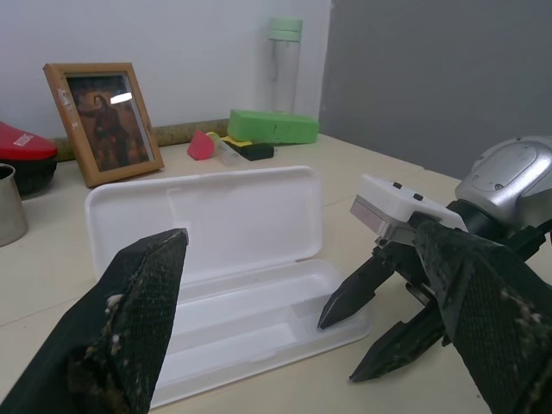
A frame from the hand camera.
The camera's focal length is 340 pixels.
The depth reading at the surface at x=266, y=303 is 12.5 inches.
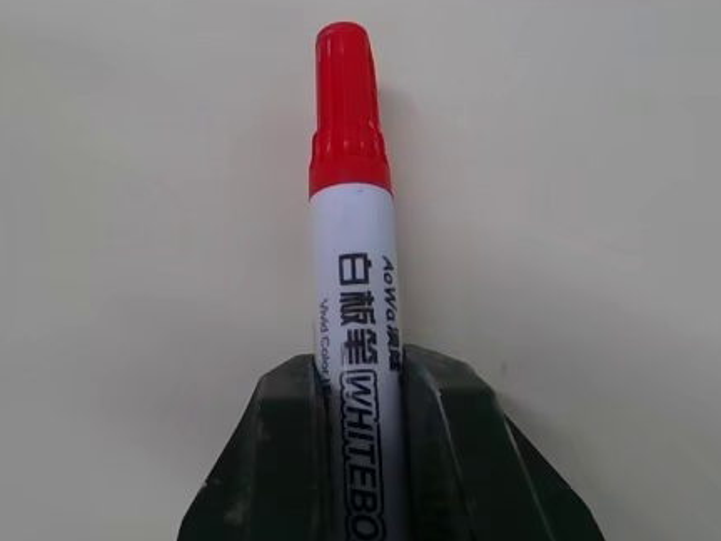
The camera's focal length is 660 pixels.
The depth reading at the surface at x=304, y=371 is 3.5 inches.
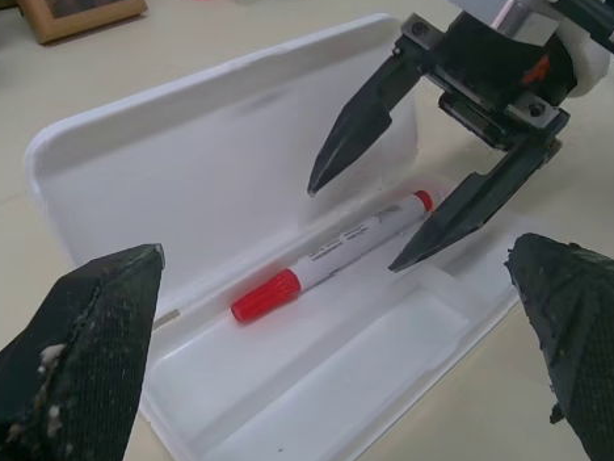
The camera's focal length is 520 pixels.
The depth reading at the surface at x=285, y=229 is 11.0 inches.
